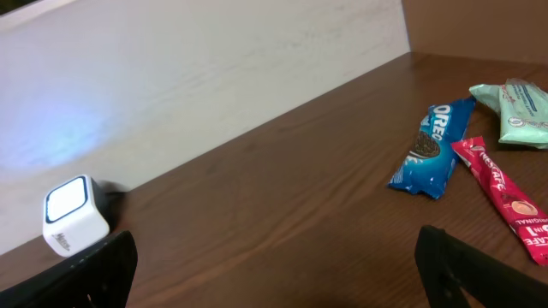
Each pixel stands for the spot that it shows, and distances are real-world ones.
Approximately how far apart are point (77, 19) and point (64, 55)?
0.07 m

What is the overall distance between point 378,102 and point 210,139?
13.96 inches

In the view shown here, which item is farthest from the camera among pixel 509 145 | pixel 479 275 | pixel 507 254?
pixel 509 145

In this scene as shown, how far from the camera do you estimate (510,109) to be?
1.030 ft

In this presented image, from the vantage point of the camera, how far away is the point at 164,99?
55.2 cm

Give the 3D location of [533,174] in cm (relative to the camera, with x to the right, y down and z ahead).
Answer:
(26.3, 2.2, 27.7)

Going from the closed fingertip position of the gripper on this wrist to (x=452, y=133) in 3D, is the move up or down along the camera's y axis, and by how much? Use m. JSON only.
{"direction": "up", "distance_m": 0.059}

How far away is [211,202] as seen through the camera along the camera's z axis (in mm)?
454

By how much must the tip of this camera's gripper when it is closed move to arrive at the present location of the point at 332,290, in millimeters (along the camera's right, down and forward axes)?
(57, 93, 161)

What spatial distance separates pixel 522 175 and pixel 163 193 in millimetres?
535

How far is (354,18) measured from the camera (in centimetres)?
60.2

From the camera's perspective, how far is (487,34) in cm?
48.7

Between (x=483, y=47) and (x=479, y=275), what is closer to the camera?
(x=479, y=275)

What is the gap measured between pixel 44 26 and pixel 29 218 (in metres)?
0.38

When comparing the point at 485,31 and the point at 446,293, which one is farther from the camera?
the point at 485,31

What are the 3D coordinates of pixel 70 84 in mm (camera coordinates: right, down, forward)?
(-360, -123, 493)

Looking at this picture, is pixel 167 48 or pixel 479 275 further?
pixel 167 48

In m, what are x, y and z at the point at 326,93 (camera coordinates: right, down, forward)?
(0.129, -0.139, 0.653)

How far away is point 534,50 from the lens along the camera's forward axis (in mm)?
436

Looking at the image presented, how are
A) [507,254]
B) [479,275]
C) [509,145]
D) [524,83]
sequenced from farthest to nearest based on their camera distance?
[524,83]
[509,145]
[507,254]
[479,275]

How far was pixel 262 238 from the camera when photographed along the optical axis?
34.6 centimetres

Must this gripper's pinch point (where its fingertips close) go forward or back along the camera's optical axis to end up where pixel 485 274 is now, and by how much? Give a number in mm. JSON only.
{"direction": "back", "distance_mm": 29}

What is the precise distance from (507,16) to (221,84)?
50.8 cm

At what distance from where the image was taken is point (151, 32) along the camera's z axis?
1.644 ft

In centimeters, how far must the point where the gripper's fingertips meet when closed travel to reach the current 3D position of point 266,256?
23.9

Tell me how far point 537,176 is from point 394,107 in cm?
24.2

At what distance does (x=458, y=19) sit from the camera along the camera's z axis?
0.52 meters
